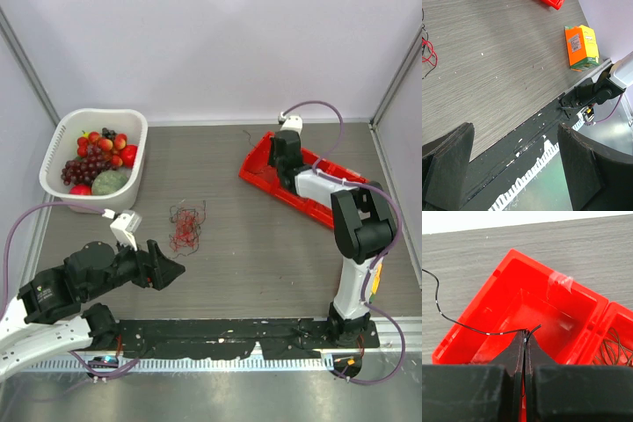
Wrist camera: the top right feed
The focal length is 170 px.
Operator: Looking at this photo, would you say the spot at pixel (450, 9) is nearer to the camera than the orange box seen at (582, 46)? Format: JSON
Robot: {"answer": true}
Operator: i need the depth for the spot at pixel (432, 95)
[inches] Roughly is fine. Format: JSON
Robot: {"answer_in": 12}
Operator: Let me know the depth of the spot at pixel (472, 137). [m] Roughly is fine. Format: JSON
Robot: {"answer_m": 0.14}
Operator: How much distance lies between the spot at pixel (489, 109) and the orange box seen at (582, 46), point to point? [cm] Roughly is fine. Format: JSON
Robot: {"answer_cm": 36}
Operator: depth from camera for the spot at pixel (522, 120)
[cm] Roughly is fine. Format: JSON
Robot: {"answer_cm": 43}
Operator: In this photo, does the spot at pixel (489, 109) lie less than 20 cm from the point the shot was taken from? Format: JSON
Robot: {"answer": false}
